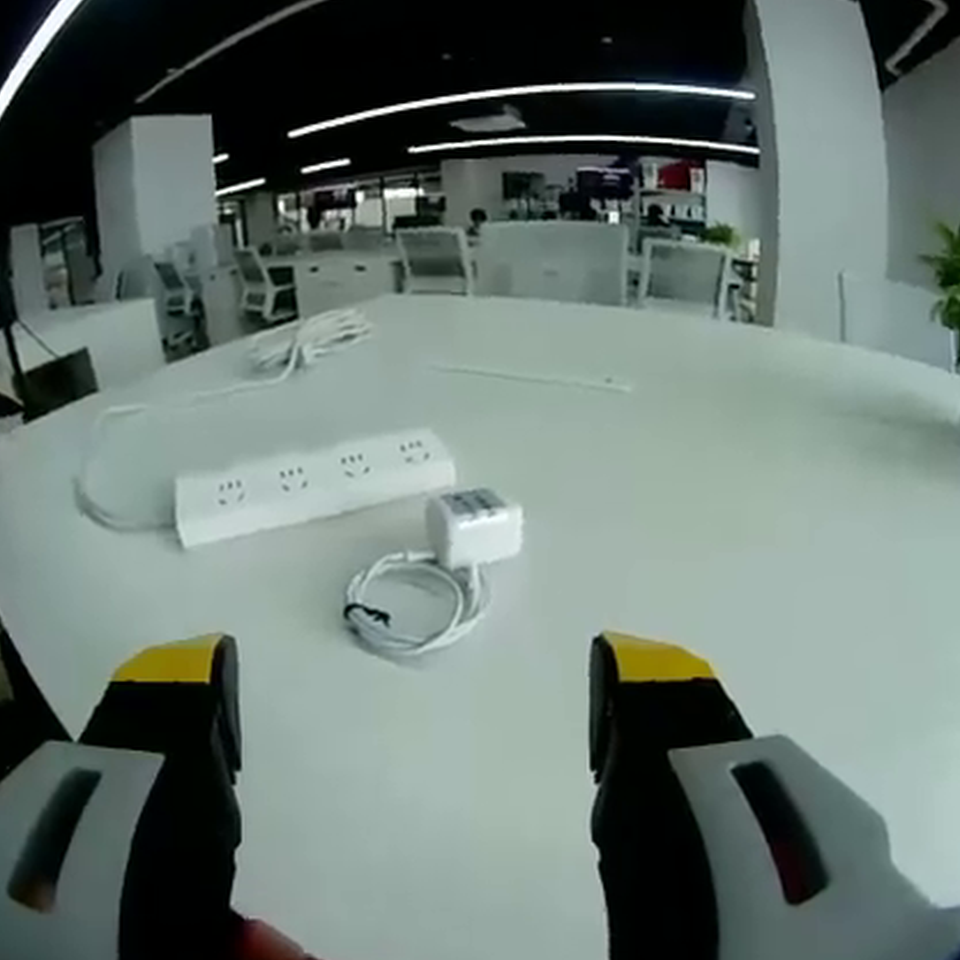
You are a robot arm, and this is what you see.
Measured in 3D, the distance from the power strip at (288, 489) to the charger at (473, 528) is 13.4 centimeters.
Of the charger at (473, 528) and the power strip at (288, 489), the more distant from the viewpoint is the power strip.
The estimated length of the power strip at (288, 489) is 19.9 centimeters.
